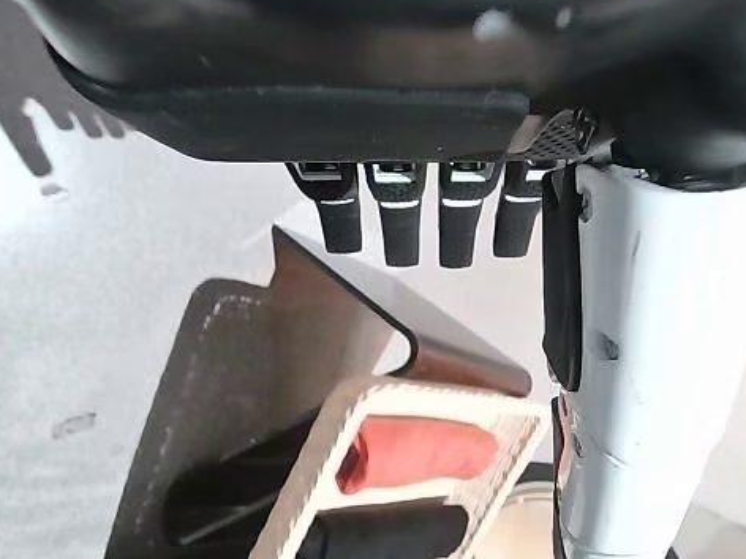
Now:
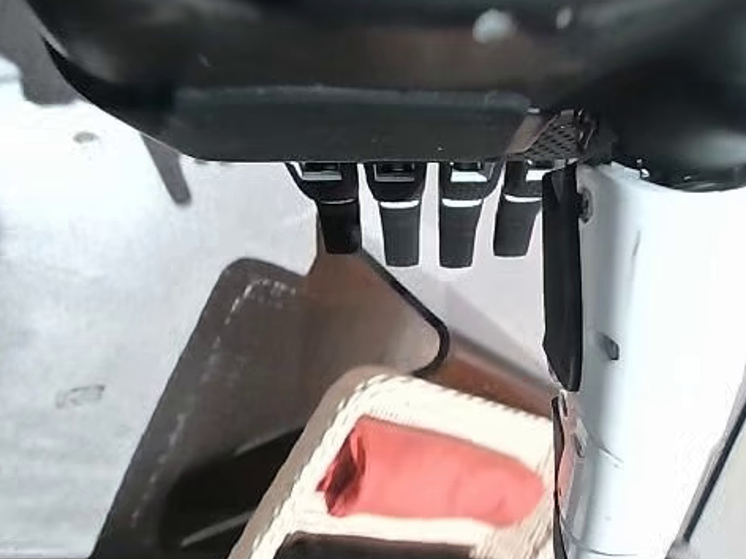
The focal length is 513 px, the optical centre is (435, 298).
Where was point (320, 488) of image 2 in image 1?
[336, 475]
